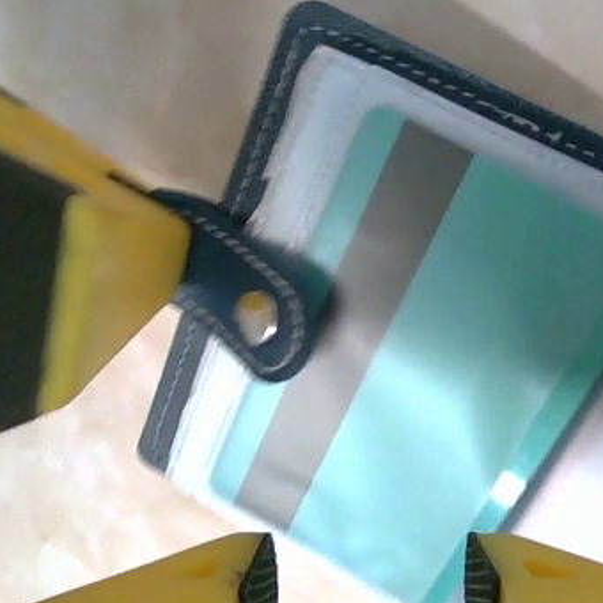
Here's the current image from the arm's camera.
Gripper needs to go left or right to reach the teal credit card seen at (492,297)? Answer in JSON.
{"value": "right"}

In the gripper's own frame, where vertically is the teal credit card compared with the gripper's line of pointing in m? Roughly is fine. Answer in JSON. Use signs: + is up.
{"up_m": 0.02}

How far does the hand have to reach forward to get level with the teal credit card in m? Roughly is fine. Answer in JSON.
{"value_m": 0.04}

